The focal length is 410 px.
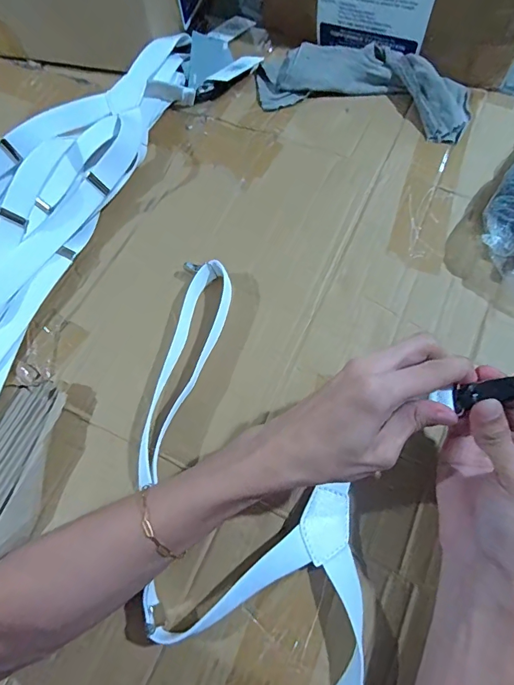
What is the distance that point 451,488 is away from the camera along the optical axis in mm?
276

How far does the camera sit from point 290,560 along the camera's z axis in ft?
0.987

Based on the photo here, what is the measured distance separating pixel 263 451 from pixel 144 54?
48.5 cm

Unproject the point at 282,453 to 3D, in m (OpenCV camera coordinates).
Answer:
(0.016, 0.070, 0.256)

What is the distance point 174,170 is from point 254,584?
0.423 m

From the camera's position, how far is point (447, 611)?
0.254 metres

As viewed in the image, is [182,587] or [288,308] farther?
[288,308]

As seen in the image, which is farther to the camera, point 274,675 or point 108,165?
point 108,165

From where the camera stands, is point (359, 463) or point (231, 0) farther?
point (231, 0)

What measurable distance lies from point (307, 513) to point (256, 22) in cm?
67.7

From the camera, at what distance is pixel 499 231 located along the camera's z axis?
364 millimetres

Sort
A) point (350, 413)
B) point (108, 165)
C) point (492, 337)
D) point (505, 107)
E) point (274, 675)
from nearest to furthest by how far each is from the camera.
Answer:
1. point (350, 413)
2. point (274, 675)
3. point (492, 337)
4. point (108, 165)
5. point (505, 107)

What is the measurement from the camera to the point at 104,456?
1.159 ft

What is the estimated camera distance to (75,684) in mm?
294

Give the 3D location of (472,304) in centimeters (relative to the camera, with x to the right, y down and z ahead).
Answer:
(20.5, -3.6, 38.6)

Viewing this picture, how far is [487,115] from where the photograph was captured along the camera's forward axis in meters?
0.498

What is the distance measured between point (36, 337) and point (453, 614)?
40.3 cm

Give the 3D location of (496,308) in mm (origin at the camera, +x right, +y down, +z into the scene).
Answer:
(226, -32, 382)

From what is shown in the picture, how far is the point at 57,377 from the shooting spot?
0.380 meters

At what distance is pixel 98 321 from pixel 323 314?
0.727 ft

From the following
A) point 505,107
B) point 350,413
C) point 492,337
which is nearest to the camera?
point 350,413

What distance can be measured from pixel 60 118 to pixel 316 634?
1.770ft

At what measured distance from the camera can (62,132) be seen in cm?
43.2
